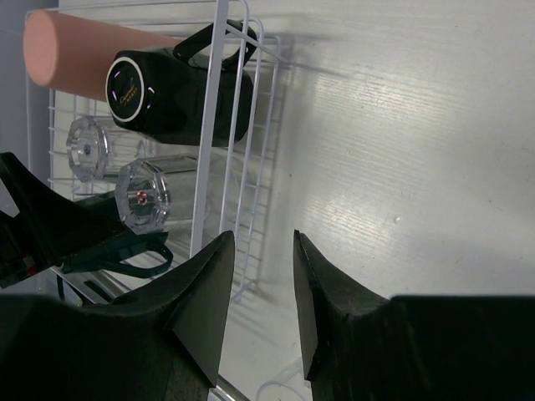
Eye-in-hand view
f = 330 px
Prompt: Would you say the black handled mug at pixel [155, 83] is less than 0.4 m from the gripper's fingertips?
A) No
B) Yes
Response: B

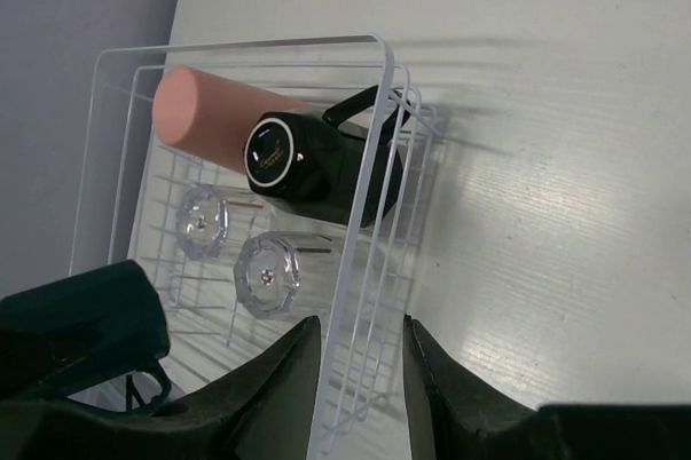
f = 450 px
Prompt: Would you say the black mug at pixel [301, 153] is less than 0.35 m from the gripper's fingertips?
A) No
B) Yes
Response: B

